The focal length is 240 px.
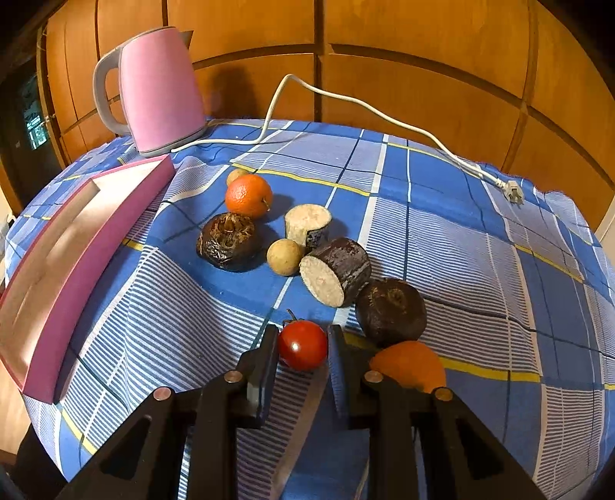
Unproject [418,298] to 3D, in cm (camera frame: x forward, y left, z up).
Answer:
(12.4, -6.7, -1.7)

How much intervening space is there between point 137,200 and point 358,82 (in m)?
0.388

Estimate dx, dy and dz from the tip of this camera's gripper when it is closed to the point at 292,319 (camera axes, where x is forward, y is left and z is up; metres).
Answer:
(0.009, 0.007, 0.006)

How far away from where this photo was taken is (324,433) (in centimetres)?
9.4

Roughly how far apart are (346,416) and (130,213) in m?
0.239

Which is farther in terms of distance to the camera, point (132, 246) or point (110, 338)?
point (132, 246)

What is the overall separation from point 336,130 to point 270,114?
0.128 metres

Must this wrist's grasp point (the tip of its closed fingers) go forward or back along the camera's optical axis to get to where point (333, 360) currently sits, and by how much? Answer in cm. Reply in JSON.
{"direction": "back", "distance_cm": 3.8}

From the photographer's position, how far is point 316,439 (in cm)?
9.2

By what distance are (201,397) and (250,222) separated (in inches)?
4.80

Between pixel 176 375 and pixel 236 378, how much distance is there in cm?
4.0

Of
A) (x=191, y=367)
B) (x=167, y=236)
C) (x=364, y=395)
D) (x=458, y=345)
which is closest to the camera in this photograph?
(x=364, y=395)

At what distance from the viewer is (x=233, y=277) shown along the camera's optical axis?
0.516 ft

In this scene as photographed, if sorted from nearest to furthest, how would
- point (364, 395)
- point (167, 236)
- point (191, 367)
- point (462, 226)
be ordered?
point (364, 395)
point (191, 367)
point (167, 236)
point (462, 226)

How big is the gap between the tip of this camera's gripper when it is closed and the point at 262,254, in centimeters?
7.0

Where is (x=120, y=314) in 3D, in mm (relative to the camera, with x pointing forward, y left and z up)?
(130, 131, -33)

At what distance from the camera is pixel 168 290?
12.7 cm

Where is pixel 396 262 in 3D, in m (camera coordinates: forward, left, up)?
(0.168, -0.071, 0.004)

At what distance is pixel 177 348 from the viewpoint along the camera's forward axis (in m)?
0.101

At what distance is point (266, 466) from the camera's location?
0.261ft

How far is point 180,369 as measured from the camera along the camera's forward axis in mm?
94

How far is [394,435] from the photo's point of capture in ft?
0.158

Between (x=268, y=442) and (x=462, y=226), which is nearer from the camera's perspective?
(x=268, y=442)

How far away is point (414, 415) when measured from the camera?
0.061 m

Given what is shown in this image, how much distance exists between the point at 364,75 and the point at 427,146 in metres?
0.165

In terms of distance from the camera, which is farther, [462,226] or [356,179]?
[356,179]

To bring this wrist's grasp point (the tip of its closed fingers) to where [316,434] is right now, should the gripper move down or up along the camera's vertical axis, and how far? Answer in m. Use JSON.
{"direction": "down", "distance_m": 0.044}
